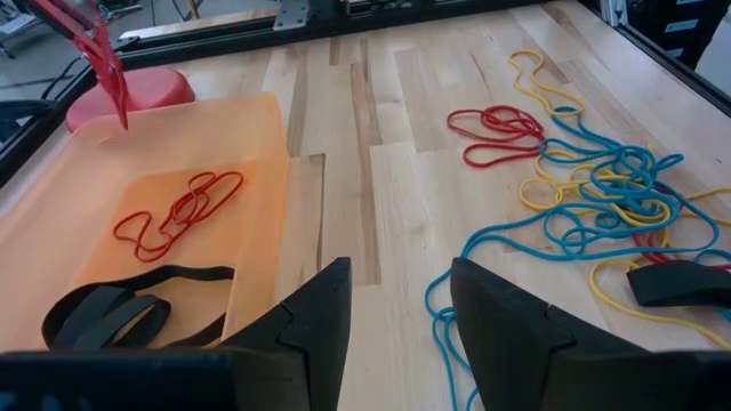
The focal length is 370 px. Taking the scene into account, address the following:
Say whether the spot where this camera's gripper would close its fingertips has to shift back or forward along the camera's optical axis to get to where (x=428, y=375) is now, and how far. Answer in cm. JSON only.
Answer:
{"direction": "forward", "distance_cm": 9.9}

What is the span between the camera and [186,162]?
36.8 centimetres

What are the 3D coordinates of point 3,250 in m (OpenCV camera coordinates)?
(-0.250, 0.029, 0.252)

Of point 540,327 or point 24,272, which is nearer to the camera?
point 540,327

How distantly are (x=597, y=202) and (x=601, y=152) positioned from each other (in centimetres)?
6.4

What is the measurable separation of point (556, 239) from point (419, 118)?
7.32 inches

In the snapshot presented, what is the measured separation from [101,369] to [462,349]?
20.9 cm

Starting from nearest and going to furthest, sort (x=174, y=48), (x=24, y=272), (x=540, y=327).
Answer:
(x=540, y=327) → (x=24, y=272) → (x=174, y=48)

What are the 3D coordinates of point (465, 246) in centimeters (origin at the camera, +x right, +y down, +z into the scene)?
(6.9, 2.6, 26.3)

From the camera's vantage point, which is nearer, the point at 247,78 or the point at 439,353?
the point at 439,353

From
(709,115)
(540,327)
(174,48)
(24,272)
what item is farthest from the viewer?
(174,48)

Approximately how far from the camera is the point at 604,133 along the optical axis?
0.326 metres

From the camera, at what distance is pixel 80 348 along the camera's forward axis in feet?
0.721

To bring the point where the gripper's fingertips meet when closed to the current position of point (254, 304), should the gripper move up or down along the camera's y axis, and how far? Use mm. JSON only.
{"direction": "down", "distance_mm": 38}

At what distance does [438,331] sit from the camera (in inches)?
8.85

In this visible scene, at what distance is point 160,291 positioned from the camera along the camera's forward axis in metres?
0.273

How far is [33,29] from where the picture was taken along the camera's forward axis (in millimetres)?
3372

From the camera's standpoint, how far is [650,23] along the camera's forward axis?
557mm

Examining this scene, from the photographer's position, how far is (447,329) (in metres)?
0.223

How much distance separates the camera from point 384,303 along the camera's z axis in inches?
9.60

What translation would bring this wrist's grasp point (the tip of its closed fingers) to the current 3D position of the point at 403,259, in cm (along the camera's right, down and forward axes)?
(1.5, 1.7, 15.5)

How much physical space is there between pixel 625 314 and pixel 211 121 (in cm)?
35.3

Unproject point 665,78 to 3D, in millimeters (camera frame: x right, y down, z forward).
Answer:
(300, -132, 370)

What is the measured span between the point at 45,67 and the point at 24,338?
3.749 meters

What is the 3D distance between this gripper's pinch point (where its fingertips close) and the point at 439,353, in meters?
0.129

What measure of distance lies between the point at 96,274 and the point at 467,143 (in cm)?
33.3

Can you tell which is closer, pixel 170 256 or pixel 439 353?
pixel 439 353
